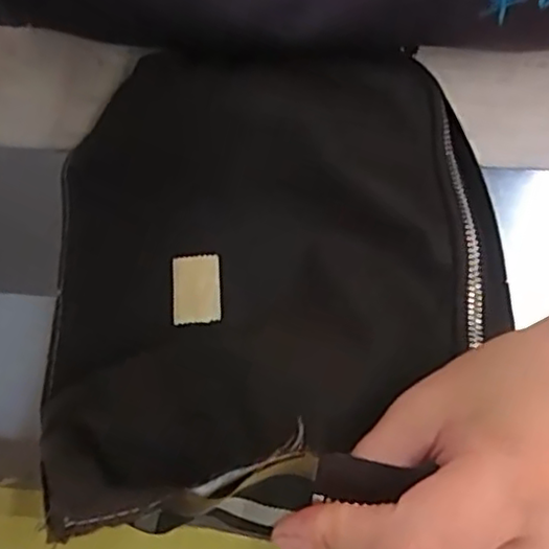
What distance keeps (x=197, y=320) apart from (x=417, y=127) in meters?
0.122

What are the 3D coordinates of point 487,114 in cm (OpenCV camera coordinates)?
(9.4, -7.0, 30.7)

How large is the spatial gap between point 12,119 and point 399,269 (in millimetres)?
190

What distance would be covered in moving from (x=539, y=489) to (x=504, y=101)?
20.2 cm

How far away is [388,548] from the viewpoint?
0.151 meters

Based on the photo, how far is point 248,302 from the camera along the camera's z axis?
0.268 m

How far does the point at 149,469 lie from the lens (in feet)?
0.599

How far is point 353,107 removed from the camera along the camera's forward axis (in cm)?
28.7

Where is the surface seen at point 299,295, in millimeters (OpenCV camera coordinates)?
(10, 8, 265)

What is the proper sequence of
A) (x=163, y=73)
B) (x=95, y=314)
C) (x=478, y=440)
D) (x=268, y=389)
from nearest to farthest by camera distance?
1. (x=478, y=440)
2. (x=268, y=389)
3. (x=95, y=314)
4. (x=163, y=73)

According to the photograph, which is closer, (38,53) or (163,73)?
(163,73)

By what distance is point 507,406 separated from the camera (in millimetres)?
176

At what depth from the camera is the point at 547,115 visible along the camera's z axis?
0.305 m

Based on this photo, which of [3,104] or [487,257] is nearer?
[487,257]

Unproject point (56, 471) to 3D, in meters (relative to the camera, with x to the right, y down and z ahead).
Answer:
(-0.059, 0.054, 0.183)

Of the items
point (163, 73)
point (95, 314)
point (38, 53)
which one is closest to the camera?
point (95, 314)

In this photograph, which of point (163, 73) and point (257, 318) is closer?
point (257, 318)

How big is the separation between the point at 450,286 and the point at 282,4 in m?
0.125

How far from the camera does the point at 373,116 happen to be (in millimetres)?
287

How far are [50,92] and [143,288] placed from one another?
0.117m

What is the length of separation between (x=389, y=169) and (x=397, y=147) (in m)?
0.010

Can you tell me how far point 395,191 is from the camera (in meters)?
0.278

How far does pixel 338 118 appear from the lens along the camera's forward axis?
285mm
